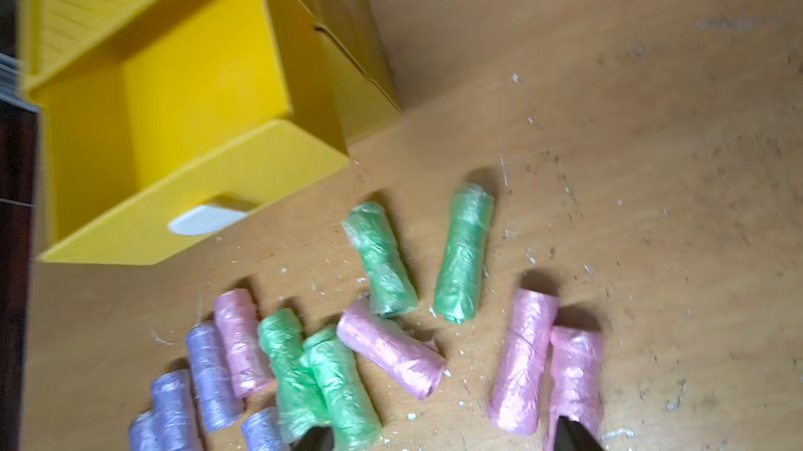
(1) In a Cartesian frame with y pointing up over the image, would subtracting the y of the green plastic roll at (471, 205) from the y of the pink roll at (515, 401) give a positive or negative number?
Solution: Negative
(2) In a top-to-bottom list of what's in the photo, would the pink roll at (515, 401) be placed after the green plastic roll at (471, 205)?
Solution: Yes
